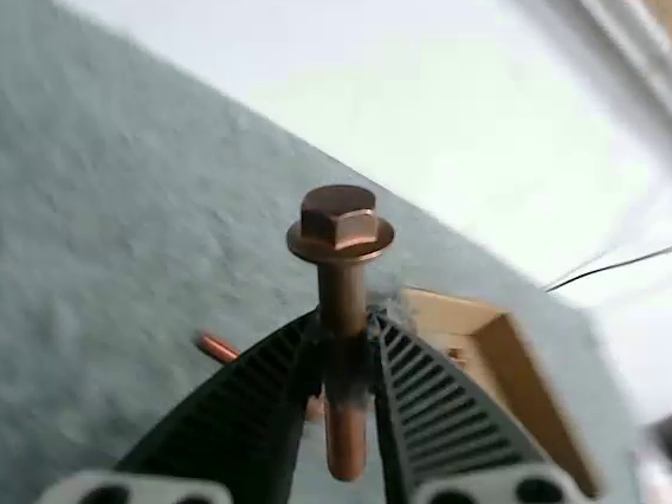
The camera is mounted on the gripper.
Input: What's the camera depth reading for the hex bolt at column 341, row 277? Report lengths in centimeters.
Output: 10.9 centimeters
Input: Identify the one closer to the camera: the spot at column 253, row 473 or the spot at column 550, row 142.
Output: the spot at column 253, row 473
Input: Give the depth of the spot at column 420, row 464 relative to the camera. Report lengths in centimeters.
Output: 8.0 centimeters
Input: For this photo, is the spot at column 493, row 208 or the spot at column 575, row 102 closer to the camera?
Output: the spot at column 575, row 102
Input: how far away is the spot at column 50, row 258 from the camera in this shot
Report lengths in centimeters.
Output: 24.7 centimeters
